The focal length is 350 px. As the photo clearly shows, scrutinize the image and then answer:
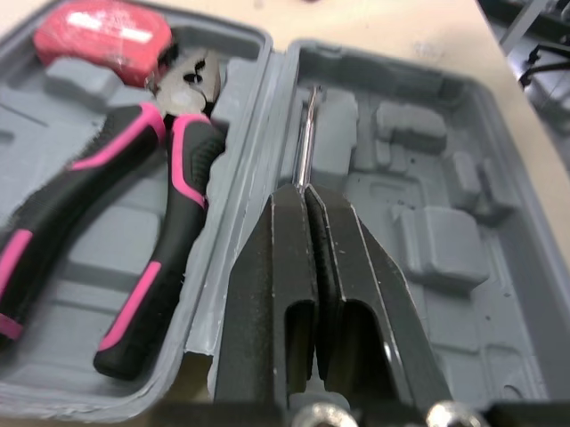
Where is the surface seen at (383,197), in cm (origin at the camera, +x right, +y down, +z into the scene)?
(4.5, -0.7, 16.3)

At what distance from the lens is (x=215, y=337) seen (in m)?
0.096

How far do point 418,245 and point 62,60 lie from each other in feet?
0.590

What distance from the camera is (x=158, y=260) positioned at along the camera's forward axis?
4.28 inches

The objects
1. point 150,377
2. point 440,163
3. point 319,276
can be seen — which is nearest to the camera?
point 319,276

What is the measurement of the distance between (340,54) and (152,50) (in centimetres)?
10.2

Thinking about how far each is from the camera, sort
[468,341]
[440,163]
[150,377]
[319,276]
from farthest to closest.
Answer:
[440,163]
[468,341]
[150,377]
[319,276]

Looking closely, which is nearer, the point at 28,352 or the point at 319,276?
the point at 319,276

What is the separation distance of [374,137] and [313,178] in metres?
0.054

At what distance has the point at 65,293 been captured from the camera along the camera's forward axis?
4.39 inches

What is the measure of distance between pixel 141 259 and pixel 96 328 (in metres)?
0.025

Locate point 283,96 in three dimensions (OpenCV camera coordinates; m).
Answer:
(-0.001, -0.056, 0.168)

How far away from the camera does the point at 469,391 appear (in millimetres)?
117

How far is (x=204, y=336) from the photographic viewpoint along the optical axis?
0.314ft

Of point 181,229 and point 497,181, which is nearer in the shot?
point 181,229

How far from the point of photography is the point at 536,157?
0.230 m

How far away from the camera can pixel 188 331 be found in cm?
9.6

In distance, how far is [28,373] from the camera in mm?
96

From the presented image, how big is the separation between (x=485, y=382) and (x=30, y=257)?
0.154 meters

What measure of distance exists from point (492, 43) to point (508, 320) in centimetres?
32.4

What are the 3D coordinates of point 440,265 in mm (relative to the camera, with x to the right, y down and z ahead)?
(55, 19, 125)

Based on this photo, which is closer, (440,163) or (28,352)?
(28,352)

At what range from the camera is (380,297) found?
0.191 feet
